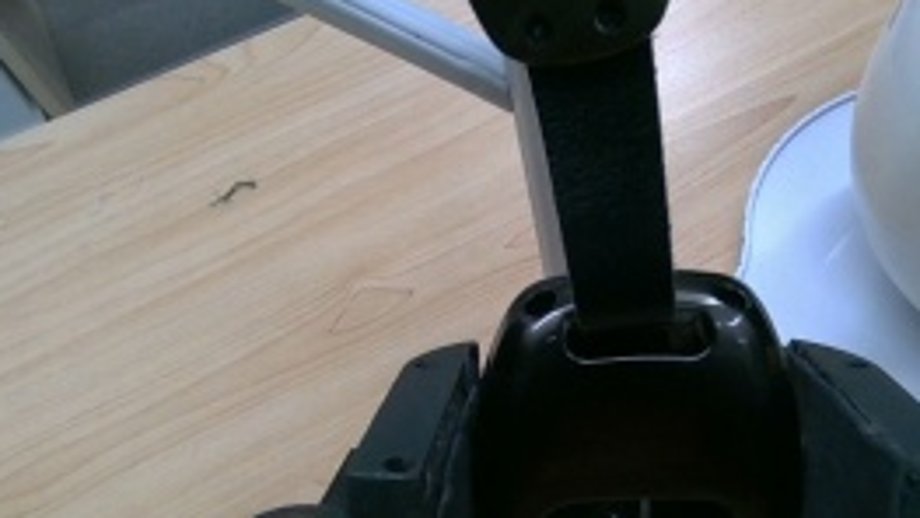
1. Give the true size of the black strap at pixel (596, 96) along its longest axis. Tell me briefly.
Best guess, 3 cm.
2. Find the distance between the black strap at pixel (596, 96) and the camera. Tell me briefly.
The camera is 8 cm from the black strap at pixel (596, 96).
